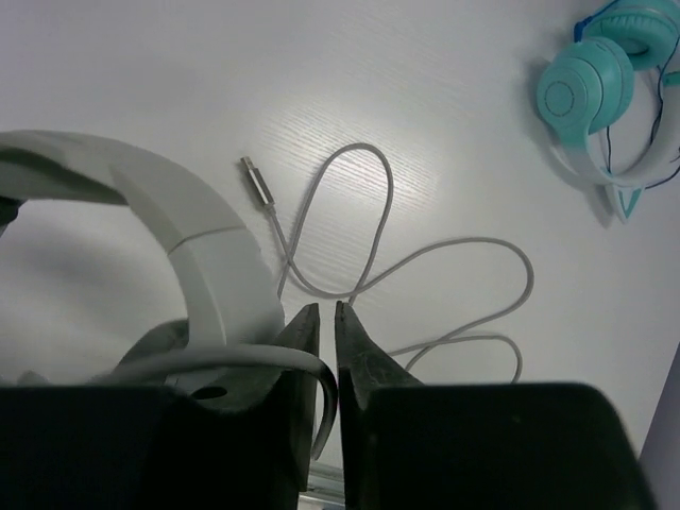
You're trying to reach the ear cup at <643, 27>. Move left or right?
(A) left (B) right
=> (B)
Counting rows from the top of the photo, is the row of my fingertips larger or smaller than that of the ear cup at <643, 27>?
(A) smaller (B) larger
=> (B)
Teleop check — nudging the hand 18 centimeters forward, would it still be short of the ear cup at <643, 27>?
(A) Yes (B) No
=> (A)
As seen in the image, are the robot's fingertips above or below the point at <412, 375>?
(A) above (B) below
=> (A)
